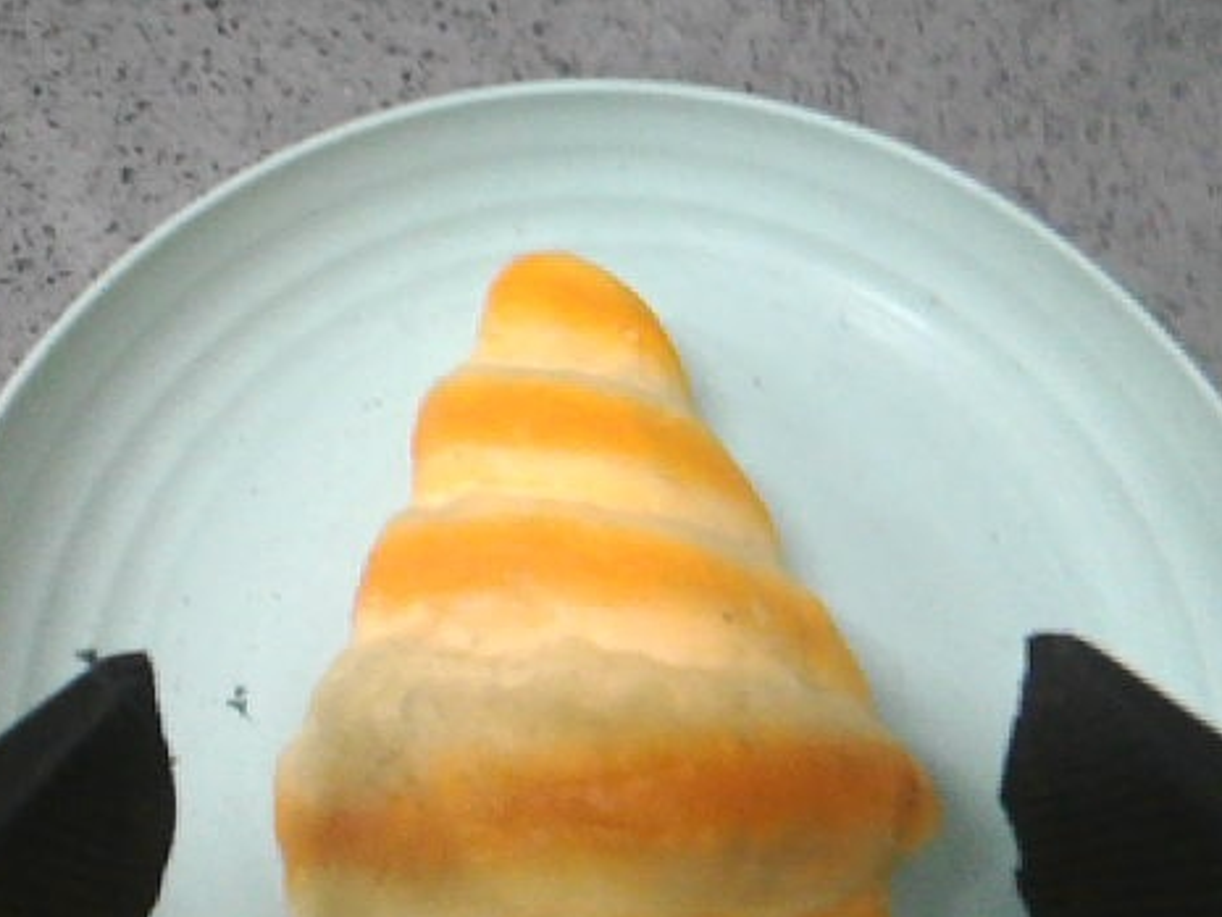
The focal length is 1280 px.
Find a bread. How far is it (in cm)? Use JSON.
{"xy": [600, 800], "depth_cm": 14.6}
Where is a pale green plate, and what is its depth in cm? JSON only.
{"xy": [992, 458], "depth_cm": 22.2}
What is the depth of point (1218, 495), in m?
0.21
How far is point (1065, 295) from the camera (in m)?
0.22
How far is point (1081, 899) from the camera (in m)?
0.10
